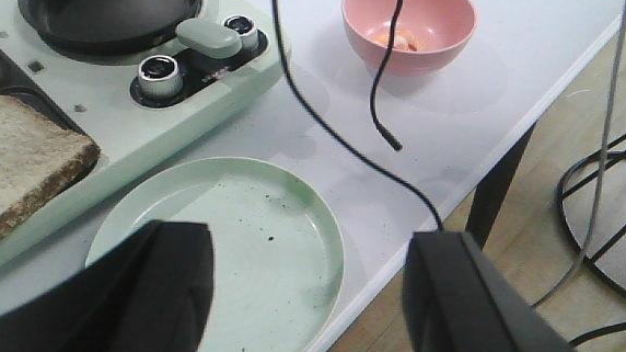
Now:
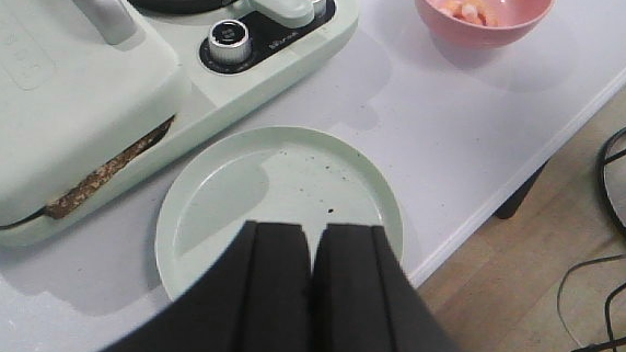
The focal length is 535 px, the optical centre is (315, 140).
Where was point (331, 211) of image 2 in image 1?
[271, 238]
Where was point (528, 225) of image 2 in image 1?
[495, 264]
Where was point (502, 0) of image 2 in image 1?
[430, 30]
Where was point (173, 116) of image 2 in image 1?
[97, 152]
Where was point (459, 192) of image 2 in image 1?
[400, 212]
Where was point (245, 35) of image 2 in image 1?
[175, 69]
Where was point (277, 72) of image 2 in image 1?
[209, 104]
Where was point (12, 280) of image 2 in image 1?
out of view
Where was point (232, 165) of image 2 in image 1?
[168, 200]
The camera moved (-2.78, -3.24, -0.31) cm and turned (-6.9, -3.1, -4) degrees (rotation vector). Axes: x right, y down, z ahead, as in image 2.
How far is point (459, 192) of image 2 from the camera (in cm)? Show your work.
Match in image 1: (400, 212)
Lens distortion: small
With the camera's turn undone = (400, 212) rotated by (6.9, 3.1, 4) degrees = (426, 154)
Disparity in y = 154 - 192 = -38 px
Pixels from centre = 154 - 140 = 14 px
Depth = (focal length * move down - pixels from centre * move ahead) / disparity = (535 * (-3.24) - 14 * (-0.31)) / (-38) = (-1733.4 - (-4.34)) / (-38) = -1729.06 / (-38) = 45.5 cm
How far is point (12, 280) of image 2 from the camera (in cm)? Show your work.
Match in image 1: out of view, so can't triangulate
Depth ~ 39.3 cm
